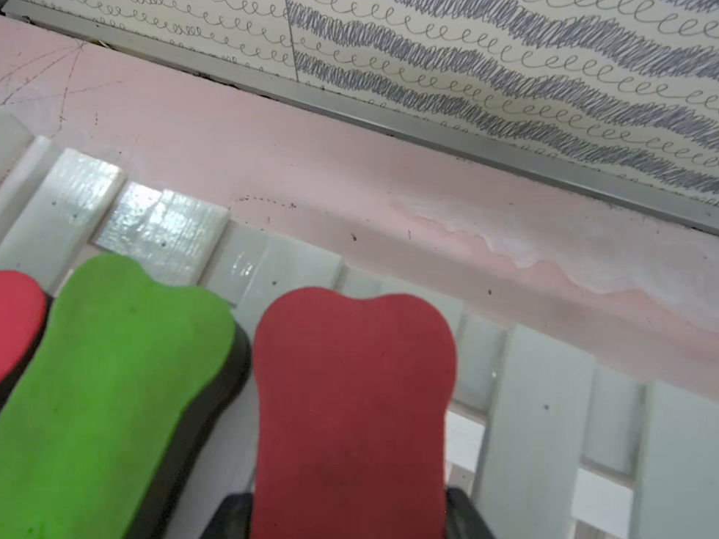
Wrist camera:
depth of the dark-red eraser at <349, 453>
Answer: The range from the camera to the dark-red eraser at <349, 453> is 8.8 cm.
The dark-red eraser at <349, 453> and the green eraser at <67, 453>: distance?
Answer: A string stretched from the dark-red eraser at <349, 453> to the green eraser at <67, 453> would measure 4.9 cm.
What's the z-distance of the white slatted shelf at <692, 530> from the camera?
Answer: The white slatted shelf at <692, 530> has a depth from the camera of 10.3 cm.
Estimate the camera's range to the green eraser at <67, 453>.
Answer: The z-distance from the camera to the green eraser at <67, 453> is 8.6 cm.
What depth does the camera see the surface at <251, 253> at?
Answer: By my estimate, the surface at <251, 253> is 12.3 cm from the camera.
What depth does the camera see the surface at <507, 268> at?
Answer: The z-distance from the camera to the surface at <507, 268> is 42.2 cm.
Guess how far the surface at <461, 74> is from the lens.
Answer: The distance from the camera to the surface at <461, 74> is 42.2 cm.
